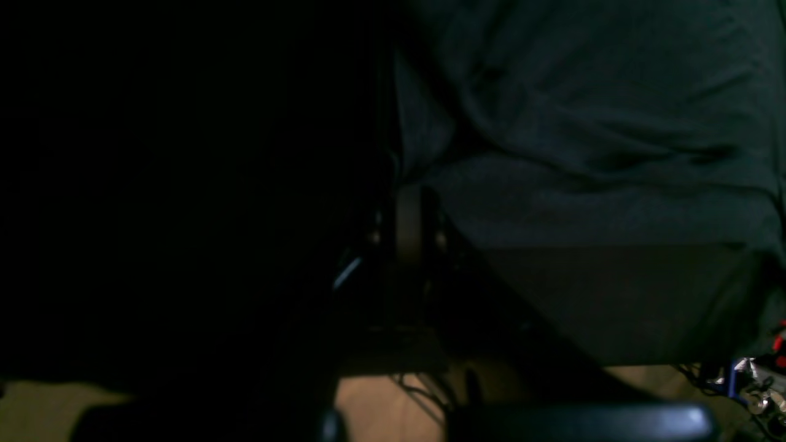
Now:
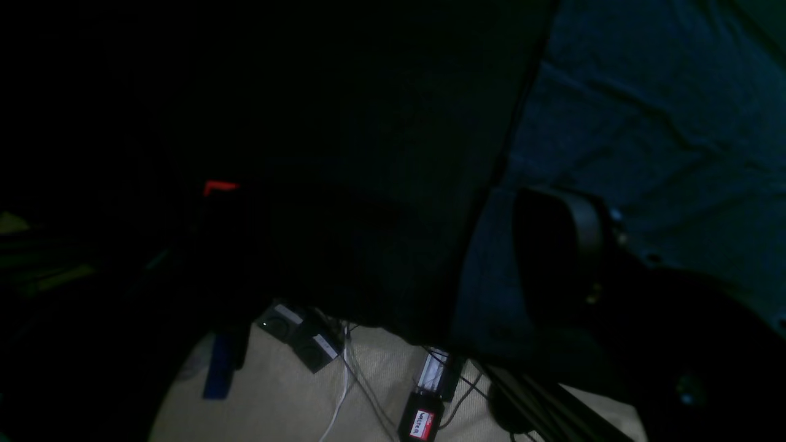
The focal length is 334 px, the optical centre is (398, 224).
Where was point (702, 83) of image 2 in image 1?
out of view
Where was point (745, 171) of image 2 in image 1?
[636, 67]
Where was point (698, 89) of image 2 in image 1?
out of view
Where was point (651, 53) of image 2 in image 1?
out of view
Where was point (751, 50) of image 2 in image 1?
out of view
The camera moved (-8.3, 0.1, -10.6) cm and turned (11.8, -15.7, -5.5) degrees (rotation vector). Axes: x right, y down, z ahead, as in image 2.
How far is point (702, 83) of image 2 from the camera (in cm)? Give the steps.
In image 1: out of view, so can't triangulate
Depth by eye ≈ 29.1 cm
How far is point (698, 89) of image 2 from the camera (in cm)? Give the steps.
In image 1: out of view, so can't triangulate
Depth by eye ≈ 29.0 cm
